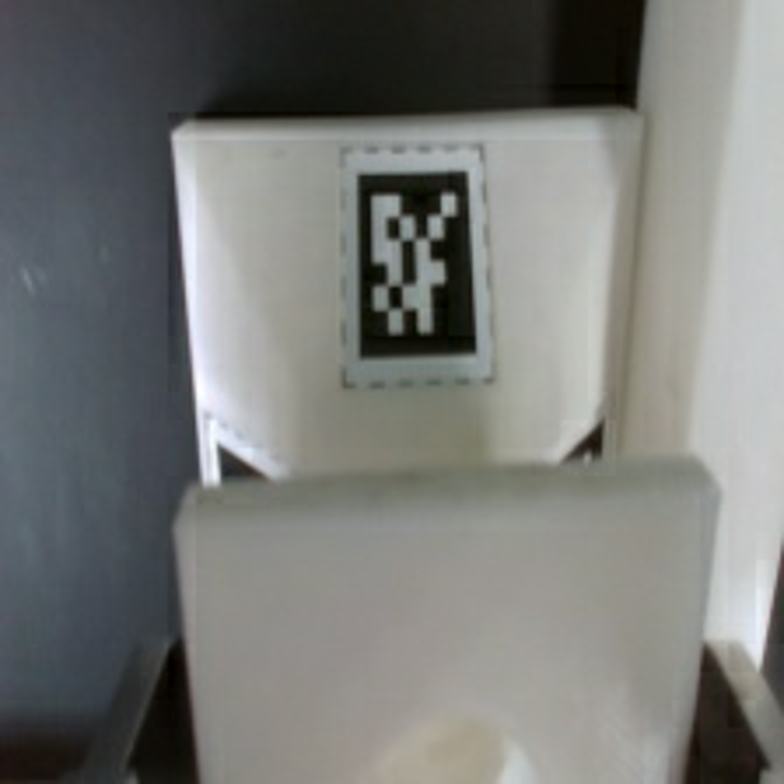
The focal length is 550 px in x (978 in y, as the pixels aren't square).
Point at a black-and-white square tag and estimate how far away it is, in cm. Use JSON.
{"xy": [418, 295], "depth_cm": 10.6}
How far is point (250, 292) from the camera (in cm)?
10.6
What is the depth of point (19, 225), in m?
0.106
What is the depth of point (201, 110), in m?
0.104
